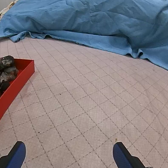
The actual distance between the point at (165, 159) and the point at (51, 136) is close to 8 in.
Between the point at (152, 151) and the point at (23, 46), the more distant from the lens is the point at (23, 46).
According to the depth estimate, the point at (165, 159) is 7 in from the camera.
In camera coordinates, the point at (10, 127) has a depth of 7 in.
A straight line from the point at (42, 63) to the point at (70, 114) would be 8 in long.
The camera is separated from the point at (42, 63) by 14 in.
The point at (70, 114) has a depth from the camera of 9 in.
